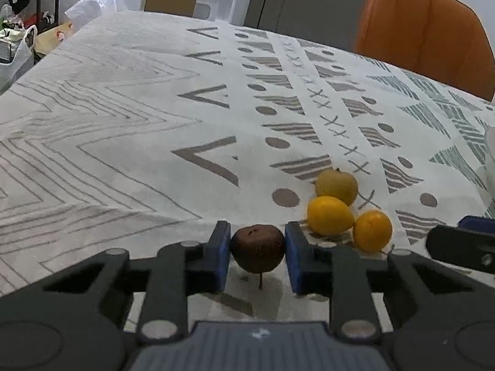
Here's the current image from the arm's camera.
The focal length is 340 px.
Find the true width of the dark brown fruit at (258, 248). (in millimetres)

From the image, the width of the dark brown fruit at (258, 248) is estimated at 22 millimetres.

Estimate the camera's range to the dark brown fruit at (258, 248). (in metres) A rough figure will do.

The z-distance from the camera to the dark brown fruit at (258, 248) is 0.13 metres.

